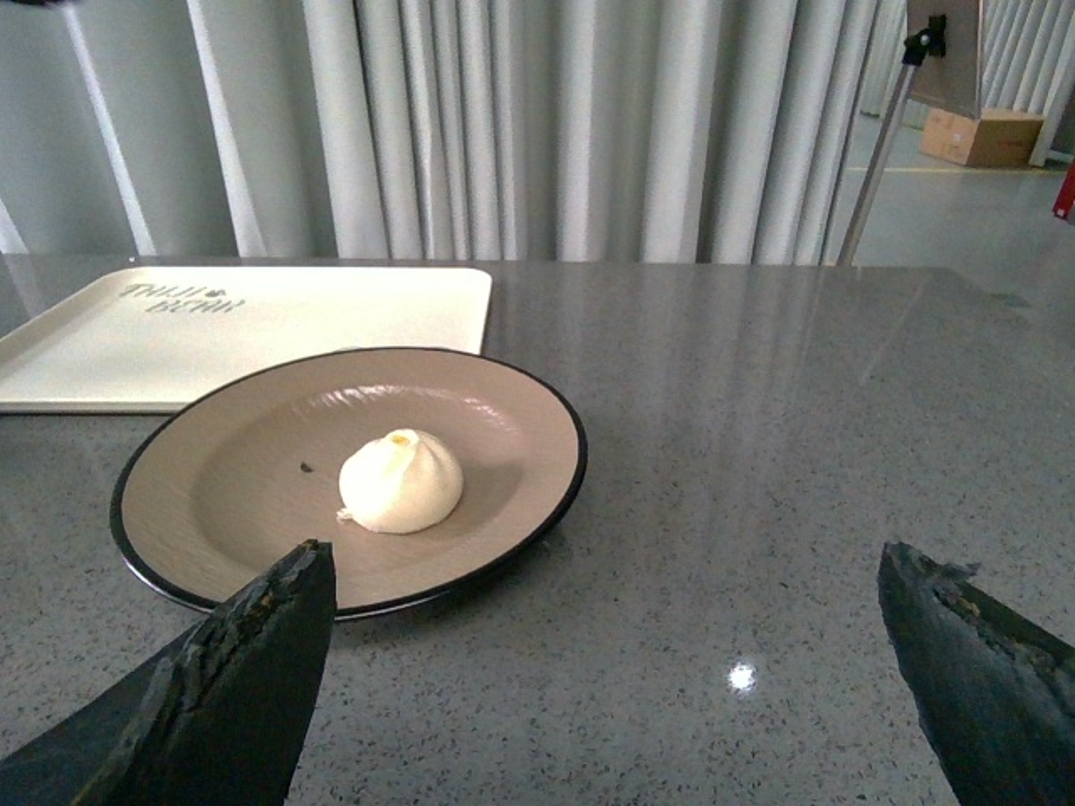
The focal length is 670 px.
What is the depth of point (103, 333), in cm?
55.8
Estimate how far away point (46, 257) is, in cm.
73.4
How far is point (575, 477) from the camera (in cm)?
31.1
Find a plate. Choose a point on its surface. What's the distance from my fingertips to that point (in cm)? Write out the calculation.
Where the fingertips would meet: pixel (590, 561), depth ~ 10.0 cm
Plate: pixel (232, 479), depth ~ 34.0 cm
Forward = object depth - fingertip depth = 34.0 - 10.0 = 24.0 cm
Right of the fingertips ~ -16.4 cm
Down from the fingertips ~ 1.2 cm
Distance = sqrt(forward**2 + right**2 + down**2) = sqrt(24.0**2 + (-16.4)**2 + 1.2**2) = 29.1 cm
